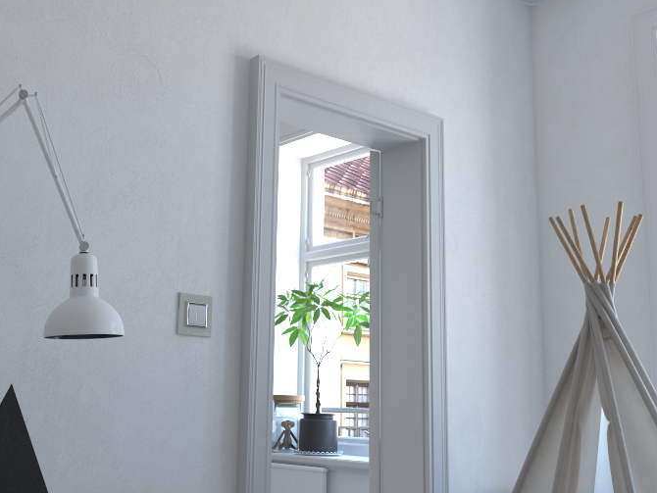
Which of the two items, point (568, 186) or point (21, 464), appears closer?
point (21, 464)

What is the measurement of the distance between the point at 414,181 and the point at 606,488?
1317 mm

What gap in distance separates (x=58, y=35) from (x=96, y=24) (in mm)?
138

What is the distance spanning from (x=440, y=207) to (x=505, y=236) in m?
0.49

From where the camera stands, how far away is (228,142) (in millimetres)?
2859

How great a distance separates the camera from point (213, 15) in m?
2.88

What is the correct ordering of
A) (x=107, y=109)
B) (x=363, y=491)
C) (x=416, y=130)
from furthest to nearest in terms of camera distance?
(x=363, y=491) → (x=416, y=130) → (x=107, y=109)

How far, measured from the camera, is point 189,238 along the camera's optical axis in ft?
8.87

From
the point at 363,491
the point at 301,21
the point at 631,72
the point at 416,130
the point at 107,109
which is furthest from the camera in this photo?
the point at 363,491

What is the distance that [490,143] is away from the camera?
3.85m

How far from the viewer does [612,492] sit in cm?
310

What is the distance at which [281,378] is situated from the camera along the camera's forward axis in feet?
17.9

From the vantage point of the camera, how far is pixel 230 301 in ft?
9.13

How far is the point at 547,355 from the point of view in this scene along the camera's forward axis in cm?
389

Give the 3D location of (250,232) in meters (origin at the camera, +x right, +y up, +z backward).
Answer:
(-0.26, 0.04, -2.83)

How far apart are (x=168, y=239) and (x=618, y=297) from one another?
199 centimetres

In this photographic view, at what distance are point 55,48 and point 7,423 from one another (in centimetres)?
107

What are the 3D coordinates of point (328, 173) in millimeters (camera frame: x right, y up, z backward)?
(1, 473, -5675)

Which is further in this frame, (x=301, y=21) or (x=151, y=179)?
(x=301, y=21)

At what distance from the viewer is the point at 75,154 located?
247 cm

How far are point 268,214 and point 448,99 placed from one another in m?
1.19

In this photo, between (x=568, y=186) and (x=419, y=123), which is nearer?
(x=419, y=123)

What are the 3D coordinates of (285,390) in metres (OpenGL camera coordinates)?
(-0.27, -0.90, -5.46)
